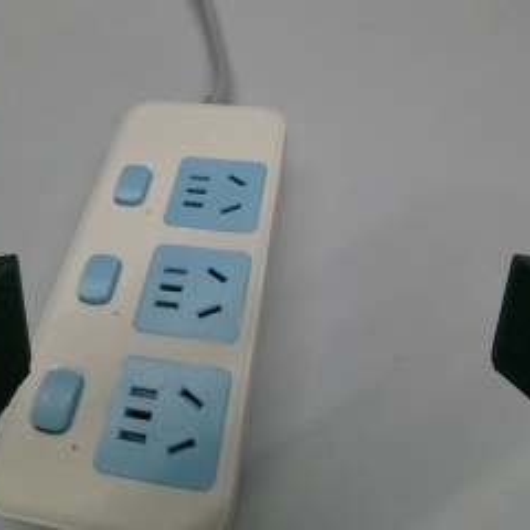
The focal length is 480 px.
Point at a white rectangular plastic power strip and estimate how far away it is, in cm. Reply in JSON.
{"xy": [115, 458], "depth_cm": 13.3}
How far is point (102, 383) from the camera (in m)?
0.145
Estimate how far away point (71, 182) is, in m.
0.230
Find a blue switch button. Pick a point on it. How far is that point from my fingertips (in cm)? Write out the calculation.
Where the fingertips would meet: at (268, 273), depth ≈ 11.2 cm
Blue switch button: at (60, 389), depth ≈ 14.3 cm
Forward = object depth − fingertip depth = 14.3 − 11.2 = 3.1 cm
Right of the fingertips ≈ -5.9 cm
Down from the fingertips ≈ 3.5 cm
Total distance = √(forward² + right² + down²) = √(3.1² + (-5.9)² + 3.5²) = 7.5 cm
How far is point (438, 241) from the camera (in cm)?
19.7
